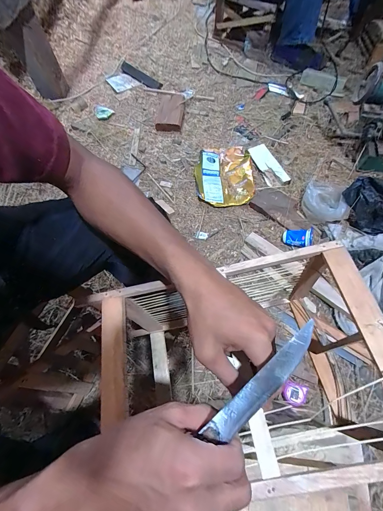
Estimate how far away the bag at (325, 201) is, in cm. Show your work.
Opposite edges: (300, 207), (349, 208)
Physical span ≈ 16.9 cm
Span in pixels = √((349 − 300)² + (208 − 207)²) = 49 px
Focal length ≈ 250 px
Depth = focal length × physical span / span in pixels = 250 × 16.9 / 49 = 86.2 cm
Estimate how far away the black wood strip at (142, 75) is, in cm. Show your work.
Opposite edges: (121, 65), (160, 89)
Physical span ≈ 23.2 cm
Span in pixels = √((160 − 121)² + (89 − 65)²) = 46 px
Depth = focal length × physical span / span in pixels = 250 × 23.2 / 46 = 126.1 cm
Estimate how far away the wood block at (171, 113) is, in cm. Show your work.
Opposite edges: (170, 94), (170, 132)
Physical span ≈ 17.0 cm
Span in pixels = 132 − 94 = 38 px
Depth = focal length × physical span / span in pixels = 250 × 17.0 / 38 = 111.8 cm
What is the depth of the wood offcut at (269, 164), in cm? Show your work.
Opposite edges: (254, 146), (283, 183)
Physical span ≈ 19.0 cm
Span in pixels = √((283 − 254)² + (183 − 146)²) = 47 px
Depth = focal length × physical span / span in pixels = 250 × 19.0 / 47 = 101.1 cm
